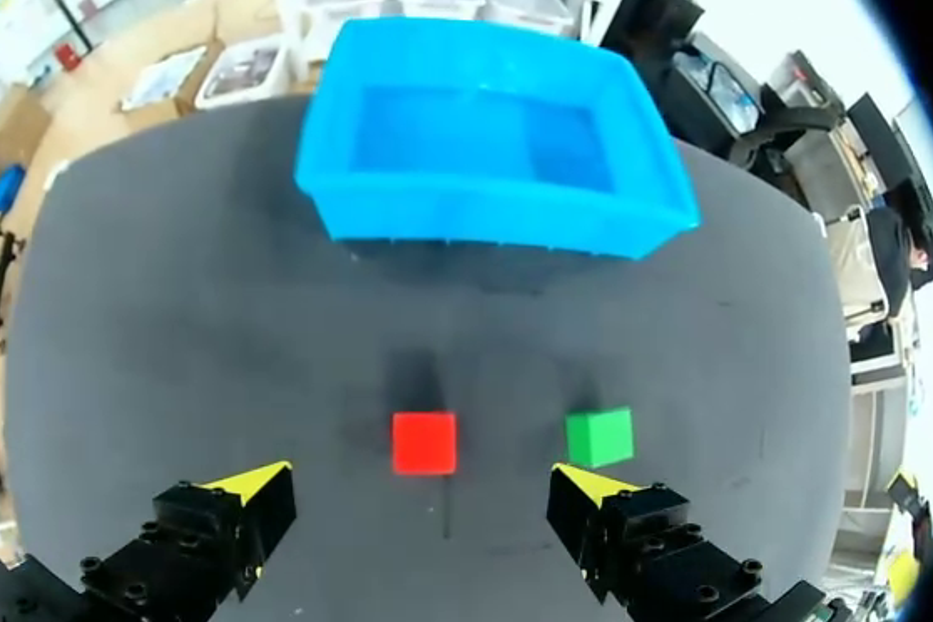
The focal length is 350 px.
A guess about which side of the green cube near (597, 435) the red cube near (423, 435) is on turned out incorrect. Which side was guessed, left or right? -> Right
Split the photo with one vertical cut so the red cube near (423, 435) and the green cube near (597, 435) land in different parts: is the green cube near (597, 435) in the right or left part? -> Right
